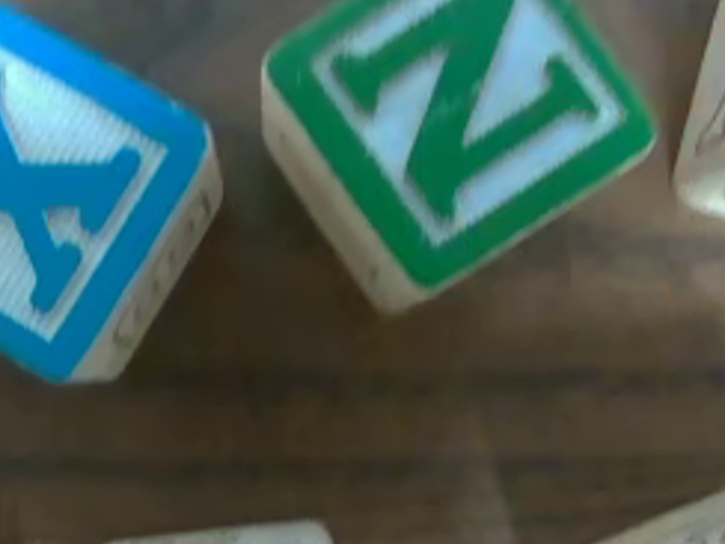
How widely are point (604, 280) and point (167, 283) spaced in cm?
5.6

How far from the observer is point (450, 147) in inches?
3.90

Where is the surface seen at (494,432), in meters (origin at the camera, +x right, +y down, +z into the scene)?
(0.016, 0.021, 0.127)

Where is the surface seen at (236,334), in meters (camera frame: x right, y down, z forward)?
(-0.017, 0.008, 0.125)

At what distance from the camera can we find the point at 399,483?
0.125 meters

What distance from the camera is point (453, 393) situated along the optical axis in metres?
0.127

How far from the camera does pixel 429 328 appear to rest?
0.128 metres

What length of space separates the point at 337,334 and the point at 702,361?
1.82 inches

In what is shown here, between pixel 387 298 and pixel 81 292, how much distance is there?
36 millimetres

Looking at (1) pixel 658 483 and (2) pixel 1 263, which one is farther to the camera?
(1) pixel 658 483

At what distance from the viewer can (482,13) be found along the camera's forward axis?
0.101 metres

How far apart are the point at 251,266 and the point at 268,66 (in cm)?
3.4

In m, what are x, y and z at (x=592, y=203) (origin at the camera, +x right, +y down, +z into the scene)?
(0.029, -0.008, 0.131)

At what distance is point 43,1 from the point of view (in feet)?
0.419

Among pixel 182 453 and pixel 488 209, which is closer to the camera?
pixel 488 209

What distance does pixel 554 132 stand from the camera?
100 mm

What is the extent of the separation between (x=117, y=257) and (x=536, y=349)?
2.31 inches

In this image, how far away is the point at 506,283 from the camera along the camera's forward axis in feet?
0.424

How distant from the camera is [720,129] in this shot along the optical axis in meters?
0.121
